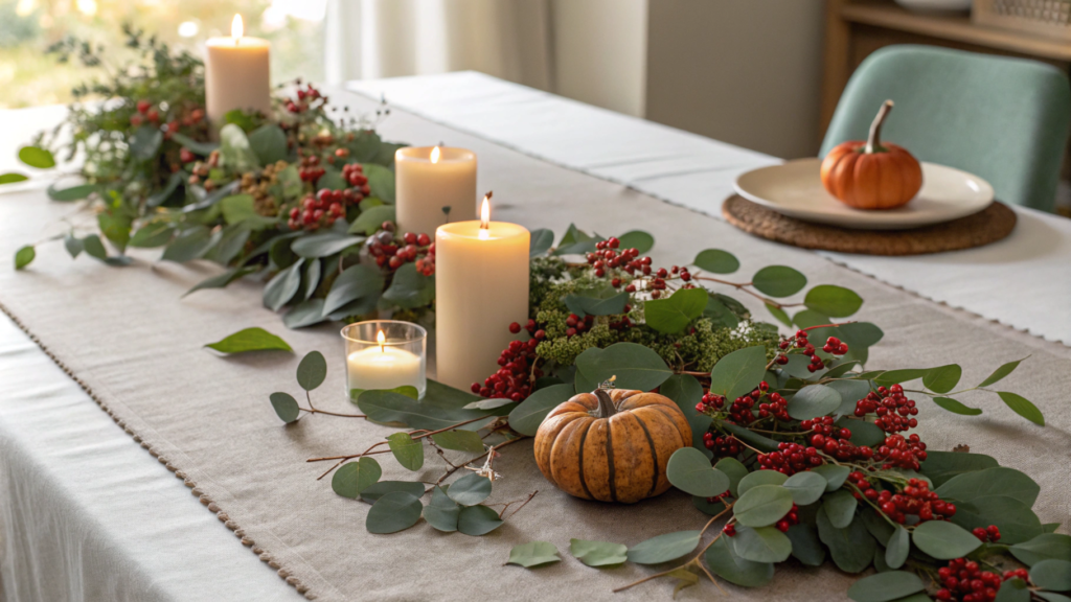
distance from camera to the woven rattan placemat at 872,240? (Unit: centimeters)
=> 165.9cm
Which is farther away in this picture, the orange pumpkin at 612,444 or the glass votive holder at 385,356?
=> the glass votive holder
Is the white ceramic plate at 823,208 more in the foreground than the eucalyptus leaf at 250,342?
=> nope
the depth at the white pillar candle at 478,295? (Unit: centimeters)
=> 124.4cm
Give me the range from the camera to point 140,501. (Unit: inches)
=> 43.8in
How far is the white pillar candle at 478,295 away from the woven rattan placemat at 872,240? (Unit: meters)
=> 0.595m
